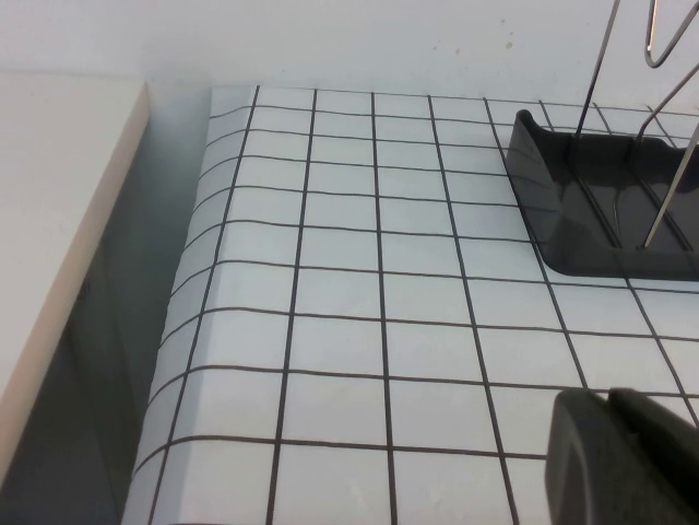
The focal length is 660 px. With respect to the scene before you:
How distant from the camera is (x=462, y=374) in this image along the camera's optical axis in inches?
13.12

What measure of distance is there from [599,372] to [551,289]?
0.065 metres

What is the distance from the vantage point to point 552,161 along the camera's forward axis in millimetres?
526

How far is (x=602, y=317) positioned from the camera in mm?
372

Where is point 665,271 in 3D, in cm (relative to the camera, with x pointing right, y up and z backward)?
(19.2, 0.0, -39.9)

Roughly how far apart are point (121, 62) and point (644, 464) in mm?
567

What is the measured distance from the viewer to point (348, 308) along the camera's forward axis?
0.367m

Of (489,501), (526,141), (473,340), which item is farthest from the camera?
(526,141)

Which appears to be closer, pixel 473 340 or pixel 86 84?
pixel 473 340

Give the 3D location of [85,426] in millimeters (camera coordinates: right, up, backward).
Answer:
(-250, -149, -640)

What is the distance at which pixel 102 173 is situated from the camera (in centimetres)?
45.8

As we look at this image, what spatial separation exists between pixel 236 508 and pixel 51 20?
447 mm

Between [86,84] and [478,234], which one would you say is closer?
[478,234]

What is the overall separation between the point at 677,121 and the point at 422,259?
1.101 feet

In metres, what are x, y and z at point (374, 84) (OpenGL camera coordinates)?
(0.026, 0.167, -0.591)

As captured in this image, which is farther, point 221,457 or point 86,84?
point 86,84

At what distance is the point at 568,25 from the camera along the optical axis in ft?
1.853

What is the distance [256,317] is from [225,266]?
49 mm

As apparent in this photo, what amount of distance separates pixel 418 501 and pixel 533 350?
11.4cm

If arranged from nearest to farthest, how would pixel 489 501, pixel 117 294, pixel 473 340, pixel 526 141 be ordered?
pixel 489 501 → pixel 473 340 → pixel 526 141 → pixel 117 294

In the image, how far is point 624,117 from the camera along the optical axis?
0.595 m

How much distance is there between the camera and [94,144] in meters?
0.485

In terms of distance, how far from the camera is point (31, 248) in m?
0.389
